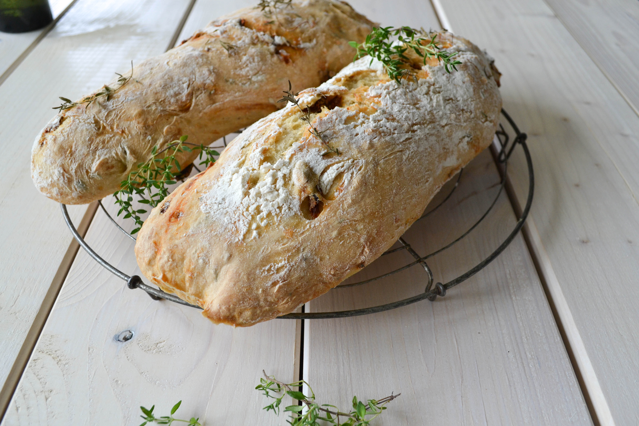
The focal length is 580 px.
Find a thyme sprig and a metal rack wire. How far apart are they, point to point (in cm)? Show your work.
Thyme sprig: pixel (397, 51), depth ≈ 42.3 cm
Metal rack wire: pixel (405, 246), depth ≈ 40.6 cm
Difference across the image ≈ 14.2 cm
Depth difference = 42.3 - 40.6 = 1.7 cm
Total distance = sqrt(difference across the image^2 + depth difference^2) = sqrt(14.2^2 + 1.7^2) = 14.3 cm
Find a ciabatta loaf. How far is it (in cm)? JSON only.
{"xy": [314, 191], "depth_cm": 35.4}
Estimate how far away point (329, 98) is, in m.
0.398
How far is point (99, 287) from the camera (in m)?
0.416
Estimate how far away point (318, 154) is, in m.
0.360
